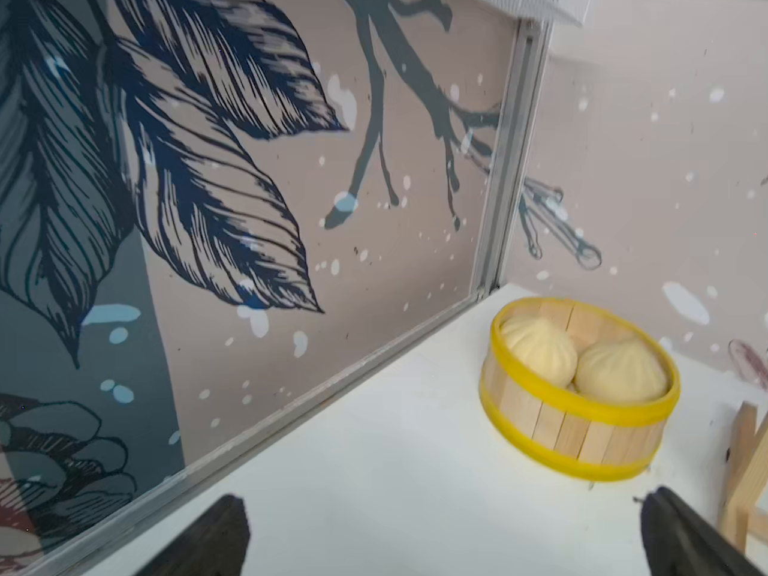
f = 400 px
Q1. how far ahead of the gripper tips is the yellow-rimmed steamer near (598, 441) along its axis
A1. 0.155 meters

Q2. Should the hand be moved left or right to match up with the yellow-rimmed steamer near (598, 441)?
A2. right

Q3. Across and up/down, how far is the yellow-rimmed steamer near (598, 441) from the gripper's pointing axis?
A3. right 0.119 meters, down 0.146 meters

